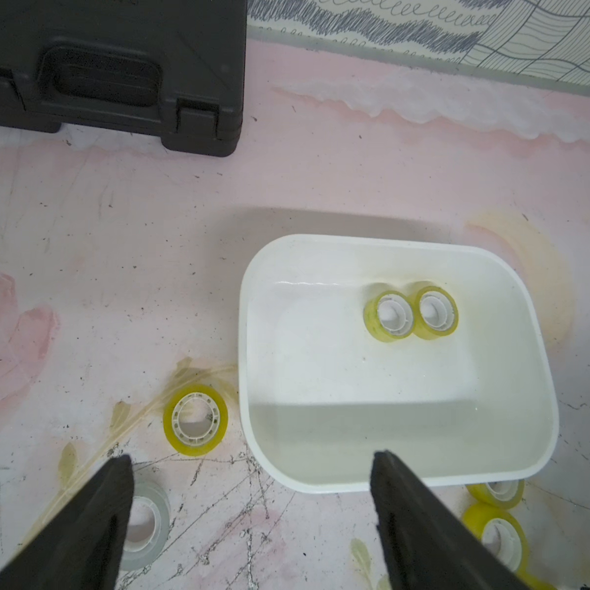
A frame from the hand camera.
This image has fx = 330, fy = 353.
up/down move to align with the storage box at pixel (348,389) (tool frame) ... 11.7cm down
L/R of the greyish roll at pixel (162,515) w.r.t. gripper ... left
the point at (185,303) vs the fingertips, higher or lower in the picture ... higher
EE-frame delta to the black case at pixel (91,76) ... 13.7cm left, then 11.0cm up, then 26.6cm forward
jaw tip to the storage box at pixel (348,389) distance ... 21.3cm
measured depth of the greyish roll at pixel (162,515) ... 22.6cm
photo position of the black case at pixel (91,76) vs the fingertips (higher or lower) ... higher
